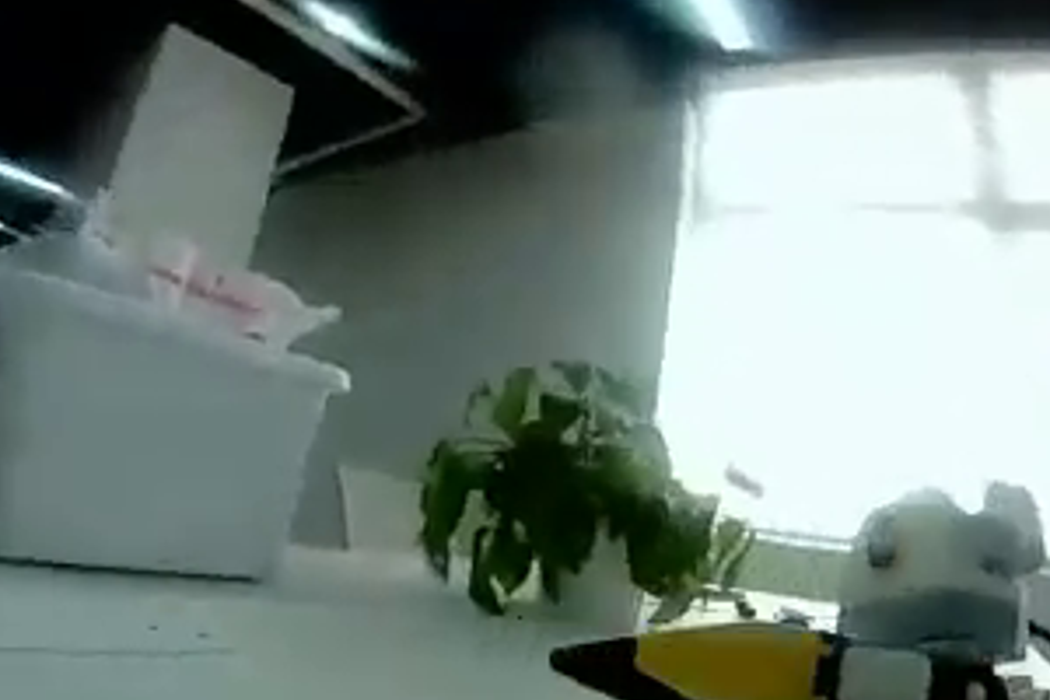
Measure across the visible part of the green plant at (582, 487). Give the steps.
Actual size: about 32.0 cm
Endpoints: (425, 481), (687, 492)
Size in pixels = sqrt((687 - 425)^2 + (492 - 481)^2) = 262 px
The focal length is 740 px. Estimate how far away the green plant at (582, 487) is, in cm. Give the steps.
Depth = focal length * actual size / size in pixels = 740 * 32.0 / 262 = 90.4 cm
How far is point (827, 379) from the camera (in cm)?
220.4
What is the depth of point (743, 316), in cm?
241.6
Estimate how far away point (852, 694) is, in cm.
18.9
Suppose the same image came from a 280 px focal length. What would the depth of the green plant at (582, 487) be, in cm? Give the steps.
Depth = focal length * actual size / size in pixels = 280 * 32.0 / 262 = 34.2 cm
